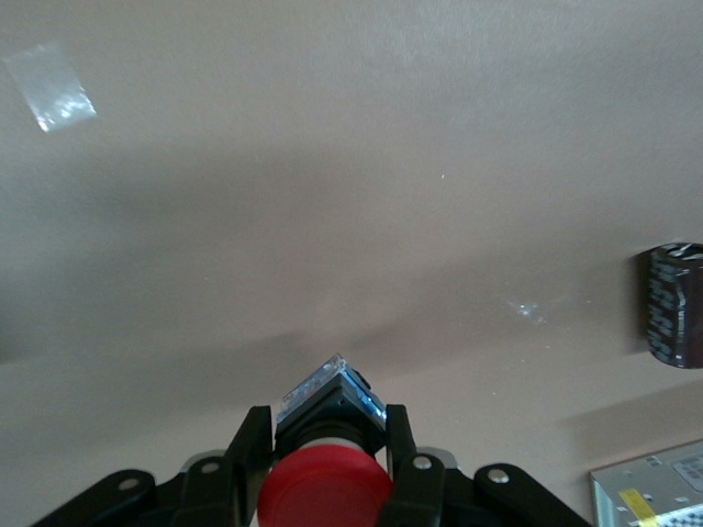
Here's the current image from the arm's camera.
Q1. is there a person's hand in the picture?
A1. no, there's no hand in view.

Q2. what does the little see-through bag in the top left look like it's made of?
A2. clear thin plastic

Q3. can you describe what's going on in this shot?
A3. a black gripper reaches in from the bottom edge, with a round red piece and a dark block with a clear, shiny top between its fingers. the surface is a plain greyish beige, with a small clear plastic bag at the top left. over on the right there's a dark shiny cylinder, and part of a silver metal box with a yellow sticker sits in the bottom corner.

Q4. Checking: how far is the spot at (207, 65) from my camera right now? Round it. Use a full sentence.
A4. As far as I can tell, the spot at (207, 65) is 0.18 m from the camera.

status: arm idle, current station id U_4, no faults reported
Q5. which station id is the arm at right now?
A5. station U_4

